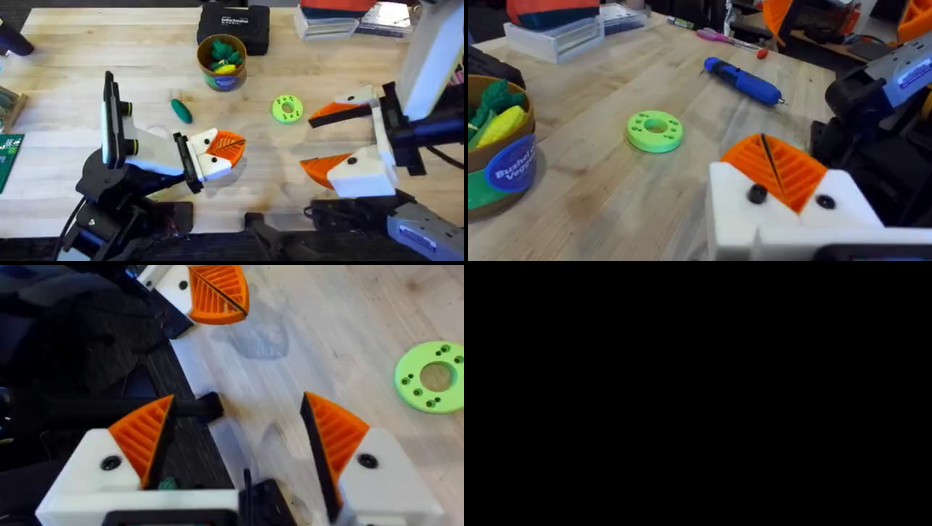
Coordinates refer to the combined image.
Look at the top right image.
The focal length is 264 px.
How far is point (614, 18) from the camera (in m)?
0.724
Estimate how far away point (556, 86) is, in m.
0.480
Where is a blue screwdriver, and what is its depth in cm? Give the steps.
Position in the image: (743, 78)
Edge pixels: (703, 62), (785, 103)
Apparent size = √((785 − 703)² + (103 − 62)²) = 92 px
Real size ≈ 21.8 cm
Distance = focal length × real size ÷ apparent size = 264 × 21.8 ÷ 92 = 62.6 cm
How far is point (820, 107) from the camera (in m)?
0.635
